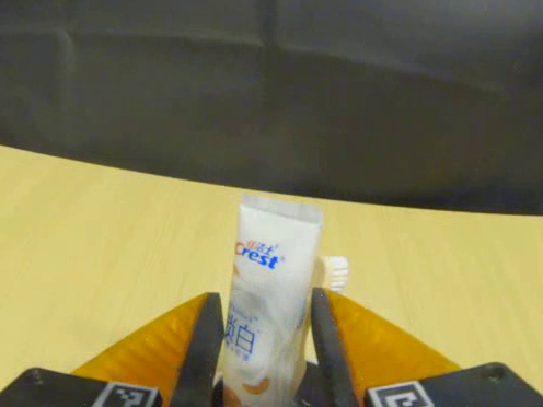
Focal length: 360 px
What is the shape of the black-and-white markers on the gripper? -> The black-and-white markers are square.
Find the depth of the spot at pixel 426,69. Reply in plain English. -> From where the picture was taken, the spot at pixel 426,69 is about 39.5 cm away.
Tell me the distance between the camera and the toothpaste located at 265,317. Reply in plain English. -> The scene depth at the toothpaste located at 265,317 is 12.2 cm.
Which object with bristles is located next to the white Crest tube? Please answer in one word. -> Toothbrush
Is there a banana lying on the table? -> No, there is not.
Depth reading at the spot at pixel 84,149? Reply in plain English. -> The spot at pixel 84,149 is at a depth of 51.2 cm.
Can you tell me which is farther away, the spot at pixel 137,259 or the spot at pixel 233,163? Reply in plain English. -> Between the spot at pixel 137,259 and the spot at pixel 233,163, the more distant from the lens is the spot at pixel 233,163.
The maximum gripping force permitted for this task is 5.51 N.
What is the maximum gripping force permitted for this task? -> 5.51 N
